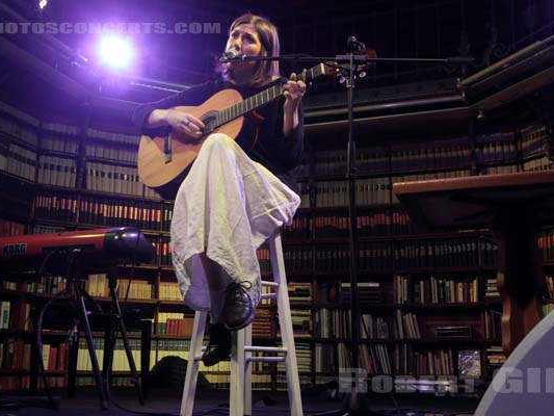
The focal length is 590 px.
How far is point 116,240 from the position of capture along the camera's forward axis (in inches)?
101

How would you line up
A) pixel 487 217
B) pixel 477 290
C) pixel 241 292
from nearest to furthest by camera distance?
pixel 241 292 < pixel 487 217 < pixel 477 290

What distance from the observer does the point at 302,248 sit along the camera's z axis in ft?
17.0

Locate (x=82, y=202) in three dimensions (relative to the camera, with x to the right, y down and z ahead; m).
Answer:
(-1.66, -0.05, 5.02)

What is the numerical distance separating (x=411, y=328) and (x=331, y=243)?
957 mm

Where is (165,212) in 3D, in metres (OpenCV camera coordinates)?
(-1.01, 0.04, 5.36)

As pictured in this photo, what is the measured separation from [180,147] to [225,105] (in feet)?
0.66

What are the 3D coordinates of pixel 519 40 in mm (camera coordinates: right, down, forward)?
(1921, -1332, 4739)

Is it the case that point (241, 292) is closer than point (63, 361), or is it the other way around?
point (241, 292)

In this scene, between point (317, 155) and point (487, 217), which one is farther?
point (317, 155)

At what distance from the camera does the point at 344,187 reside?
17.1ft

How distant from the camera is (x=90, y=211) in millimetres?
5025

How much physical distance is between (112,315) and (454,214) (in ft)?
5.35

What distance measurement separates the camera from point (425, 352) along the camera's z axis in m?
4.77

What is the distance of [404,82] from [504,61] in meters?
1.13

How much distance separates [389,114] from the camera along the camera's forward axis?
193 inches

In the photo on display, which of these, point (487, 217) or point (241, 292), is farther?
point (487, 217)

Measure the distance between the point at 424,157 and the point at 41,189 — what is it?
3248 millimetres

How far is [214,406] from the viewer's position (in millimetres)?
3085

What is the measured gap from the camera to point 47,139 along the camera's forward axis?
5086mm

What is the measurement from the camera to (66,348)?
15.6 ft

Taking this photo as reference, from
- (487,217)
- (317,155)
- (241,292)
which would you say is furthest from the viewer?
(317,155)

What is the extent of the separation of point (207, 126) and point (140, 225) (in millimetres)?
3427
